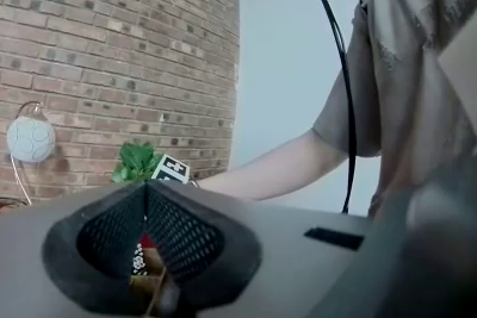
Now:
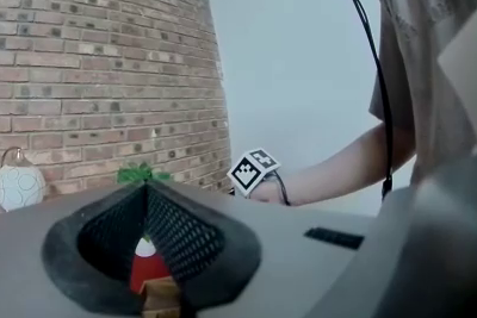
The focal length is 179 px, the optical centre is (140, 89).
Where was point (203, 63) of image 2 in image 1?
[221, 63]
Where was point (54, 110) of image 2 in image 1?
[74, 76]
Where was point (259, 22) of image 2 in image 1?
[284, 33]
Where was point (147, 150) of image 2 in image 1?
[152, 132]
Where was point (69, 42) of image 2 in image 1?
[100, 16]
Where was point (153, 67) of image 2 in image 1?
[173, 55]
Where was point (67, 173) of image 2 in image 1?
[75, 137]
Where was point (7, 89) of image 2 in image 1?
[34, 49]
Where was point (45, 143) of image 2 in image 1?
[61, 105]
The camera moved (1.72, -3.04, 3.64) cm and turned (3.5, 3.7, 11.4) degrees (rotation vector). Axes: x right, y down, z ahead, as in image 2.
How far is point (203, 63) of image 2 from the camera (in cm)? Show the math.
Match in image 1: (221, 63)
Lens distortion: too large to triangulate
Estimated depth ~ 100.9 cm
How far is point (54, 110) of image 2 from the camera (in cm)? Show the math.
Match in image 1: (74, 76)
Lens distortion: too large to triangulate
Estimated depth ~ 61.6 cm
